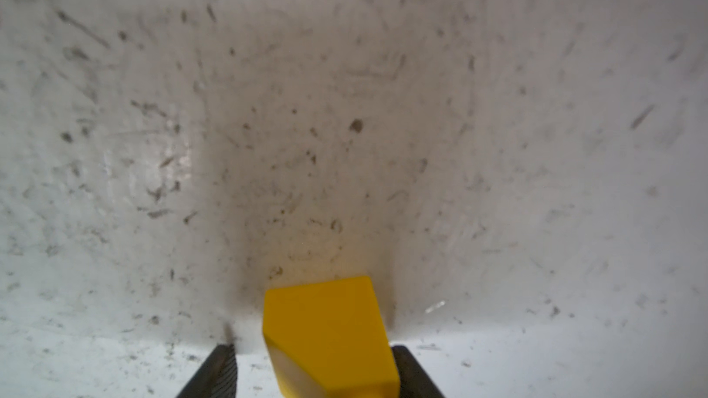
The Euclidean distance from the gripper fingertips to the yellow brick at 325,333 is 0.029 metres.
